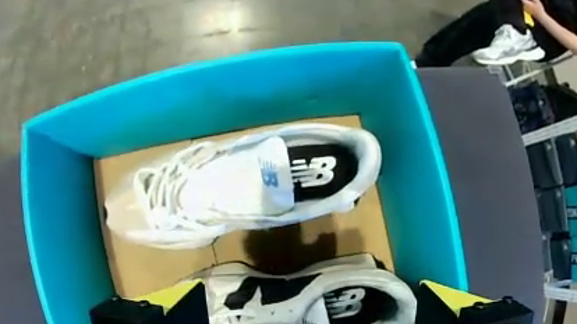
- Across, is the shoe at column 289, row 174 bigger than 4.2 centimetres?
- yep
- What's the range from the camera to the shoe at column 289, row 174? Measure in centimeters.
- about 23.7 centimetres
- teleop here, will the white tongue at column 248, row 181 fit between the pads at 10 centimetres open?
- yep
